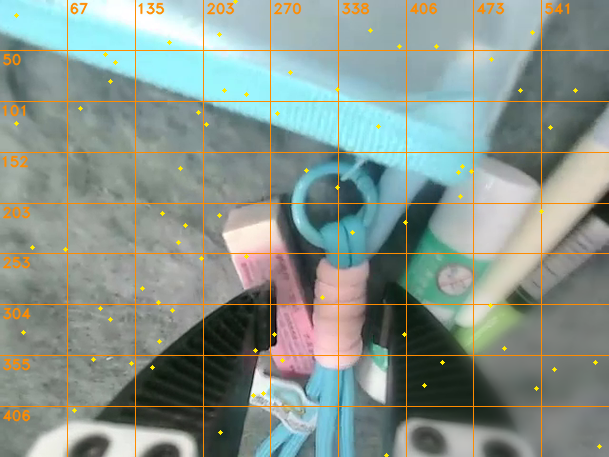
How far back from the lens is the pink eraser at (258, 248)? Roughly 128 millimetres
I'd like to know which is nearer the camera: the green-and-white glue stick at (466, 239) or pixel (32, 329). The green-and-white glue stick at (466, 239)
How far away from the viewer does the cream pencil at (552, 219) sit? Roughly 125 millimetres
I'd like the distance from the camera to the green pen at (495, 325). Roughly 144 millimetres
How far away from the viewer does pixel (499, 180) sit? Roughly 116 millimetres
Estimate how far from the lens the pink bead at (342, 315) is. Roughly 124 millimetres
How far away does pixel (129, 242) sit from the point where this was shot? Roughly 147 millimetres
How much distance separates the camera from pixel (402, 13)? Roughly 119 millimetres
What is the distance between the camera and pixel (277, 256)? Roughly 129 millimetres
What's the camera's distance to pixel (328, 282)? Roughly 123 millimetres
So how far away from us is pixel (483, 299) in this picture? Roughly 137 millimetres
